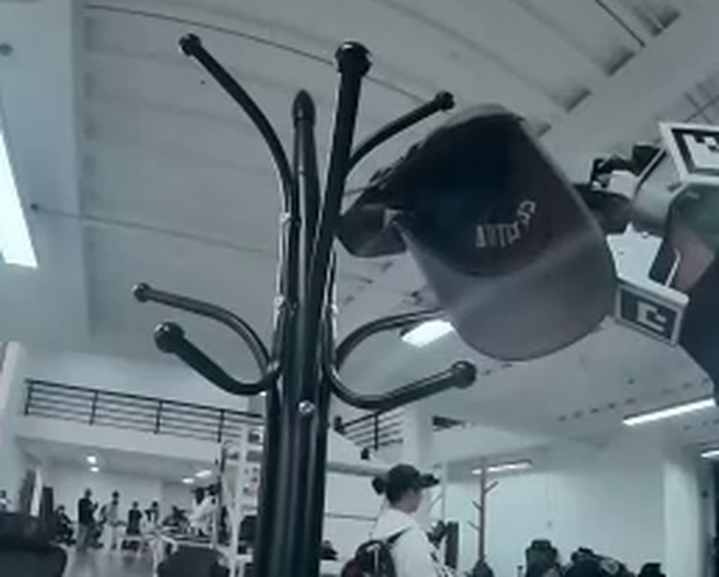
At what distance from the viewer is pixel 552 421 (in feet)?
16.59

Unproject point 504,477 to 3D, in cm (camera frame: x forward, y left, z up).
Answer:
(589.1, -222.4, -250.9)

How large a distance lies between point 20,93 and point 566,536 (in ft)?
21.81

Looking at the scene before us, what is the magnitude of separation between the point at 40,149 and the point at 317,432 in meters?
2.01

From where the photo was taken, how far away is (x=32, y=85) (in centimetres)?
133.0

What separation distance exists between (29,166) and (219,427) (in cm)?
386.3

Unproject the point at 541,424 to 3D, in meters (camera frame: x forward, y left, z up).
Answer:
(4.938, -2.175, -1.418)

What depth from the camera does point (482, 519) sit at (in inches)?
87.55

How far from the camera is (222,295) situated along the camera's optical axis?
3.04 metres

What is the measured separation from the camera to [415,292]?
2.77 m

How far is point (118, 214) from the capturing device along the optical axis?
2220 millimetres

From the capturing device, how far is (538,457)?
5704 mm

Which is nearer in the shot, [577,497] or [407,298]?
[407,298]

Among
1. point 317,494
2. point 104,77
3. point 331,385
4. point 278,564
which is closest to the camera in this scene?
point 278,564

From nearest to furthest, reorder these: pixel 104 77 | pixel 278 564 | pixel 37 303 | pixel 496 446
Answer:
pixel 278 564 < pixel 104 77 < pixel 37 303 < pixel 496 446

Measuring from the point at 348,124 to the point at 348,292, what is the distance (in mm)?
2812

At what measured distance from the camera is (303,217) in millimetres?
425

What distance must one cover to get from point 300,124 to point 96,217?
2195mm

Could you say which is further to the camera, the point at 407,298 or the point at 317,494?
the point at 407,298

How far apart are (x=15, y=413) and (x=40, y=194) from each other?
11.712 ft

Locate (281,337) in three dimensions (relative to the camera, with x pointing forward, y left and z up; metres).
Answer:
(0.355, 0.064, -0.039)

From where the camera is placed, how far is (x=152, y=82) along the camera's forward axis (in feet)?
5.33

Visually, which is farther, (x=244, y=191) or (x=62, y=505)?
(x=62, y=505)
